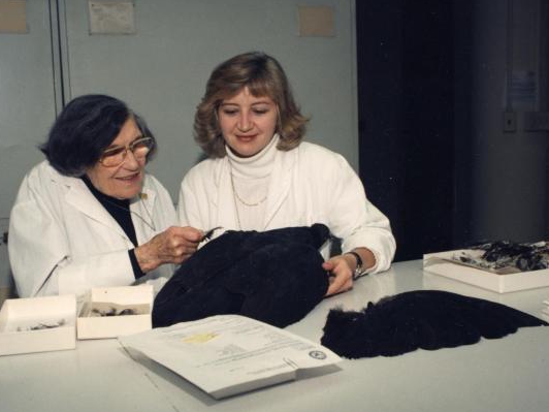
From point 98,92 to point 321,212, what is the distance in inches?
34.8

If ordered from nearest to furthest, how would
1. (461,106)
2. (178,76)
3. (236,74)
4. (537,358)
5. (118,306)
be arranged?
(537,358)
(118,306)
(236,74)
(178,76)
(461,106)

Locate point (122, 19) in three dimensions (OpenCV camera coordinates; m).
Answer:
(-0.51, -0.62, 1.97)

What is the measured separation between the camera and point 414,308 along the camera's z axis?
1.15 meters

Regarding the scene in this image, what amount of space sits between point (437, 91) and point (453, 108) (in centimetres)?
12

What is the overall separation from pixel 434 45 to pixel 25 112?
5.95 ft

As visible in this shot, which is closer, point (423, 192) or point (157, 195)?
point (157, 195)

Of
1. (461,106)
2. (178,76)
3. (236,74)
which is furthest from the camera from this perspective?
(461,106)

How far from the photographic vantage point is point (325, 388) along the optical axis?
2.89 feet

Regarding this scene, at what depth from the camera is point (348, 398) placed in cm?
86

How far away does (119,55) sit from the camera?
2051 mm

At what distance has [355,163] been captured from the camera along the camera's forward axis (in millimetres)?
2503

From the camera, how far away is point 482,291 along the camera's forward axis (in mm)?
1376

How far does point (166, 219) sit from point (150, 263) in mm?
357

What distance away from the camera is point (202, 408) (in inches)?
32.6

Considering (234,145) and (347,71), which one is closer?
(234,145)

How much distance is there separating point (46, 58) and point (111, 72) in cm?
21

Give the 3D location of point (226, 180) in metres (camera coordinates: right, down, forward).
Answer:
(-0.15, -0.08, 1.88)

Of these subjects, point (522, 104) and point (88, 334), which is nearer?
point (88, 334)

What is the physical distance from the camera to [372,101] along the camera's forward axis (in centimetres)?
254

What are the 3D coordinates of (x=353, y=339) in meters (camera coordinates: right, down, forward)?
(0.14, 0.23, 1.04)

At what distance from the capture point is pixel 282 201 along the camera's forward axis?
5.98 feet

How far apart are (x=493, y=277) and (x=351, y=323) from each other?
0.44 meters
